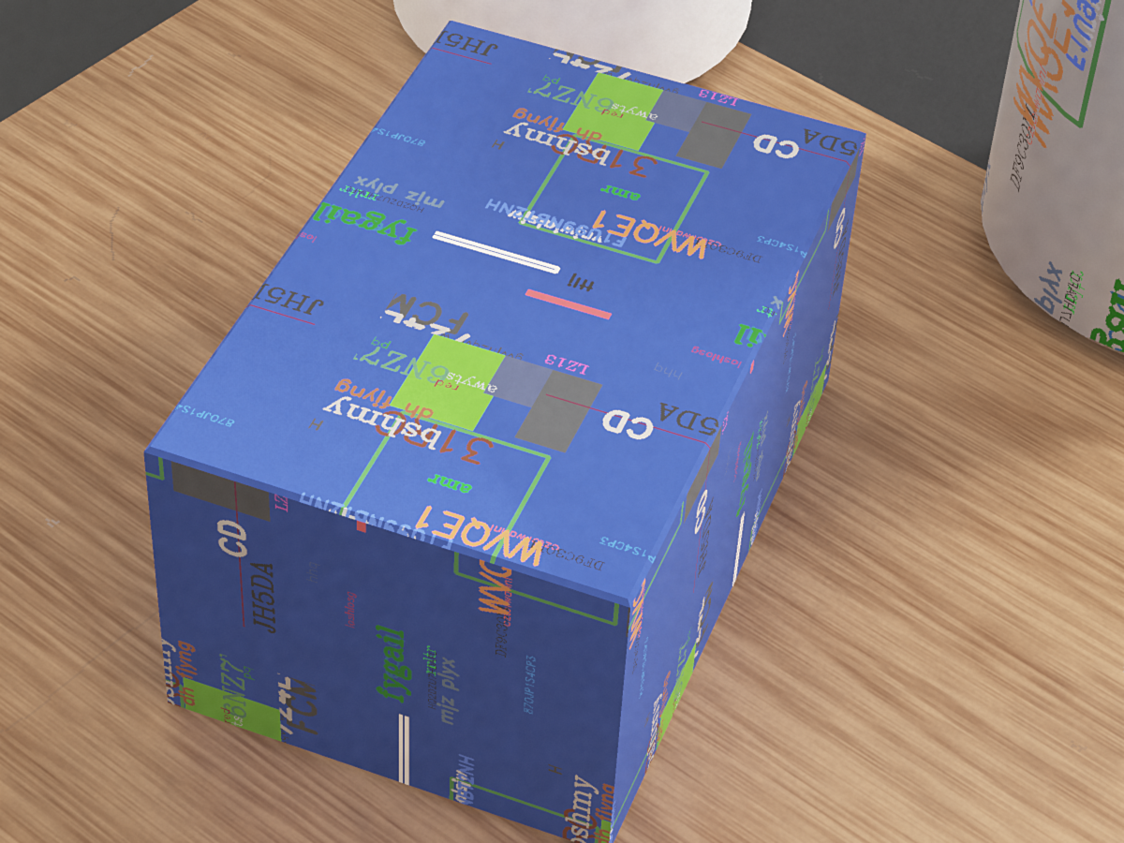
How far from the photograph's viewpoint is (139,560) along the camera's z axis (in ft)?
1.582

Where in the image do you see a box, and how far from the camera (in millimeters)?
[504,428], 422 millimeters

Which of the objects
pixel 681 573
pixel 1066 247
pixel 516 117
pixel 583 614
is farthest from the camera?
pixel 1066 247

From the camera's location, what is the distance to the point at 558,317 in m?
0.440

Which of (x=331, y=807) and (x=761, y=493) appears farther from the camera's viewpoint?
(x=761, y=493)

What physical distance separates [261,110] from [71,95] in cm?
4.0

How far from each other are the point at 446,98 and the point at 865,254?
11.0 centimetres

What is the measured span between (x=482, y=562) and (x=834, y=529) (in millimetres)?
110

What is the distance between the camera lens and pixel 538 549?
15.91 inches

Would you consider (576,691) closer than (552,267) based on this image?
Yes

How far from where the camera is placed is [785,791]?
17.79 inches

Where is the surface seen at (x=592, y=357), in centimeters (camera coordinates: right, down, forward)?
(0.5, -1.0, 43.4)

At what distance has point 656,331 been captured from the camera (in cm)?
43.9

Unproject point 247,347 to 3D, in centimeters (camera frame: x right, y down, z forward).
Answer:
(-5.0, -1.2, 43.2)

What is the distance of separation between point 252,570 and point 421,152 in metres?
0.085

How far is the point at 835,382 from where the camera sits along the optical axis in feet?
1.711

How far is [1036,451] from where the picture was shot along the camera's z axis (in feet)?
1.675

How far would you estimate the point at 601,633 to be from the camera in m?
0.404
